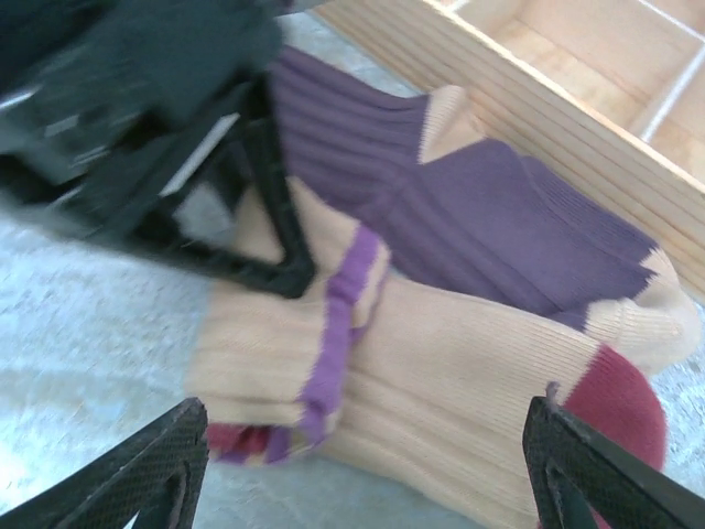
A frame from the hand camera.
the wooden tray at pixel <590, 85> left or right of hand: right
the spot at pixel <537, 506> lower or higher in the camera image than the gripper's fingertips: lower
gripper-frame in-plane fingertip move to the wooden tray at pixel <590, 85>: right 146 millimetres, up 57 millimetres
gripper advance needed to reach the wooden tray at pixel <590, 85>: 230 millimetres
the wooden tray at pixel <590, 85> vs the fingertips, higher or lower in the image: higher
